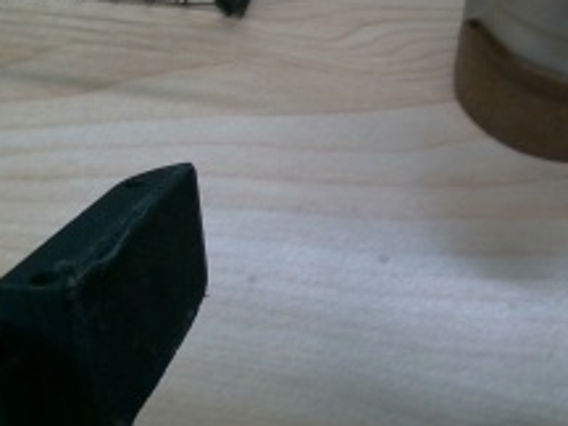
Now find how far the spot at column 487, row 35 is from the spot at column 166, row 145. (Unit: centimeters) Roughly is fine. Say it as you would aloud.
ten centimetres
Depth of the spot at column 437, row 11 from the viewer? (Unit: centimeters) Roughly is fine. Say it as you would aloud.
nineteen centimetres
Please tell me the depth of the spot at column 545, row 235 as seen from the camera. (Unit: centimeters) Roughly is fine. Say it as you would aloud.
fourteen centimetres
